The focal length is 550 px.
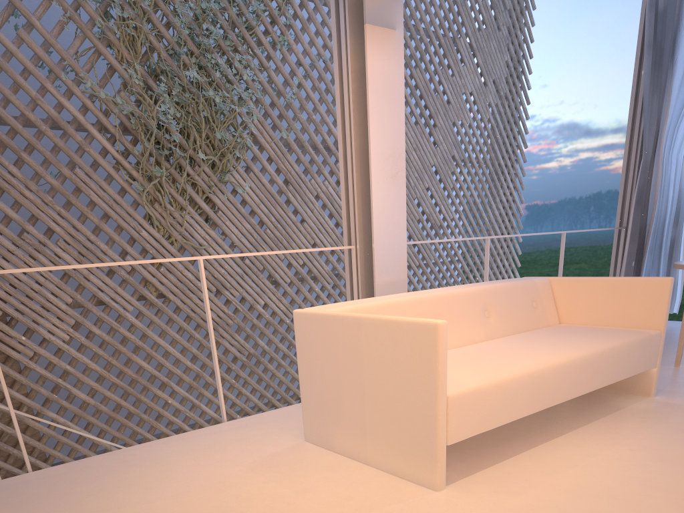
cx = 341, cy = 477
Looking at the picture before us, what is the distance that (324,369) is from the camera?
1.34 meters

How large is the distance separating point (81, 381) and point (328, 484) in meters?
2.11

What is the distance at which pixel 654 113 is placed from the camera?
8.47 feet

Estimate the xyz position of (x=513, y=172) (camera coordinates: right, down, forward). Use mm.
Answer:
(1539, -2744, 4938)

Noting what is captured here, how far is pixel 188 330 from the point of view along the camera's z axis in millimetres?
3096

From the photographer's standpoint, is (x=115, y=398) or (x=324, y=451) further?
(x=115, y=398)

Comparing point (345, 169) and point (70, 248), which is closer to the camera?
point (345, 169)

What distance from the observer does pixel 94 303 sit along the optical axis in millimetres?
2767

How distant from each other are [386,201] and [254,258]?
1.69 meters

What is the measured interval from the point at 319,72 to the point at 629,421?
3.05m

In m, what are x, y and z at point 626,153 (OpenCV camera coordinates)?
(1.45, -1.65, 2.80)

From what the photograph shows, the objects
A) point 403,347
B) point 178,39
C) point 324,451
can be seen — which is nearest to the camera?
point 403,347

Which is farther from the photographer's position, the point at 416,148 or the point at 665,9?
the point at 416,148

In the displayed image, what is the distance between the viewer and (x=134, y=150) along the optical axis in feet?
8.76

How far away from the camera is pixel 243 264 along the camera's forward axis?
324 cm

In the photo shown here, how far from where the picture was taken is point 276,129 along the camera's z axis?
10.7 feet

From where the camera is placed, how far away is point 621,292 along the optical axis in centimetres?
167

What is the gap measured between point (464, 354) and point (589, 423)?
1.35 ft

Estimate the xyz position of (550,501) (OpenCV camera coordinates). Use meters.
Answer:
(0.41, 0.05, 1.08)

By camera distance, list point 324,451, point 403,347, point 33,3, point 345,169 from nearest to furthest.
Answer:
point 403,347 < point 324,451 < point 345,169 < point 33,3

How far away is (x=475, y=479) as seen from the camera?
3.94ft

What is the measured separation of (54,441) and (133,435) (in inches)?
57.2

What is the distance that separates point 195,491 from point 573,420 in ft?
3.41
